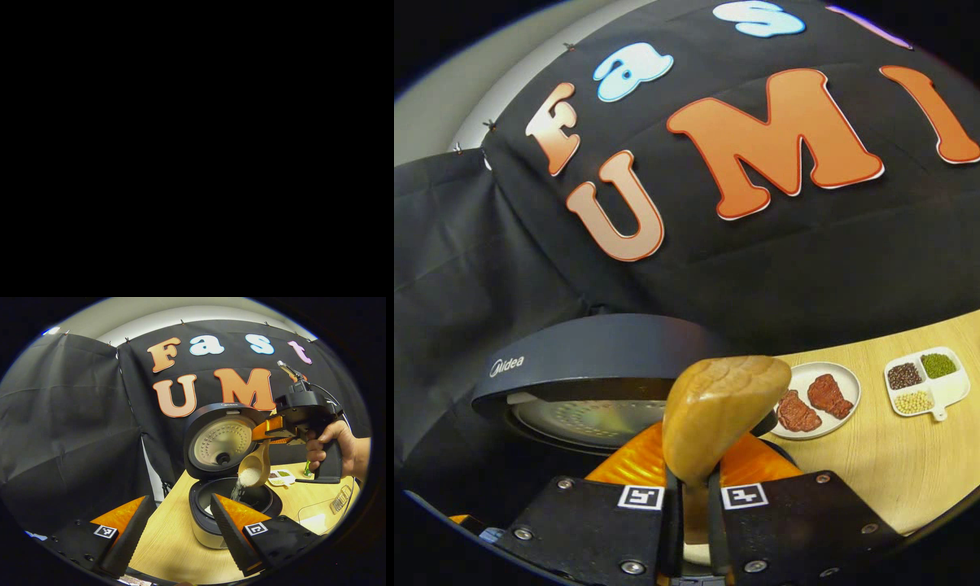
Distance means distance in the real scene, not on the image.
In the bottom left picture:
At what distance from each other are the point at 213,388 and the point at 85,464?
88.0cm

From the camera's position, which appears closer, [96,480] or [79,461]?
[79,461]

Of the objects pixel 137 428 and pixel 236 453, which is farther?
pixel 137 428

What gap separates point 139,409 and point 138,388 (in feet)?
0.674

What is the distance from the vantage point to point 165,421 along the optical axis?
3.088ft

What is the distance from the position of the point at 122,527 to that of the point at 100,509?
752 mm

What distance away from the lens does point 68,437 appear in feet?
1.284

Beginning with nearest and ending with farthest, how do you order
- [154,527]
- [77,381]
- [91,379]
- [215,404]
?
[215,404]
[154,527]
[77,381]
[91,379]

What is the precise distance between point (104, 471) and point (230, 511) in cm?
74.8

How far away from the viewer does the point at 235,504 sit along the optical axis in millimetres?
115

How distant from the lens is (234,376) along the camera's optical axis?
65.9 centimetres

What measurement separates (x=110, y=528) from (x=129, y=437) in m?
0.923

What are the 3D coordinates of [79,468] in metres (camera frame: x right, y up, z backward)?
(-0.545, -0.150, -0.429)

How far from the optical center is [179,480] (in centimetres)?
69.7

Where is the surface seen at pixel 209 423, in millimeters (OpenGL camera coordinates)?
(38, 45, -287)

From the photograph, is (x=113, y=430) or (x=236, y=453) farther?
(x=113, y=430)

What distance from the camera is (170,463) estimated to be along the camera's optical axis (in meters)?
1.125

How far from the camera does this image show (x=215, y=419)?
0.914 ft

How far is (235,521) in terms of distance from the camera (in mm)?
83

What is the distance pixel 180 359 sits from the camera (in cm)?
72.6

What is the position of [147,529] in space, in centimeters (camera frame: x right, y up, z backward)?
(-14.8, -35.3, -33.1)

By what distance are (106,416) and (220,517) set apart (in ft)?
2.784

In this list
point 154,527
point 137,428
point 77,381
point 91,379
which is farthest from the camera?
point 137,428
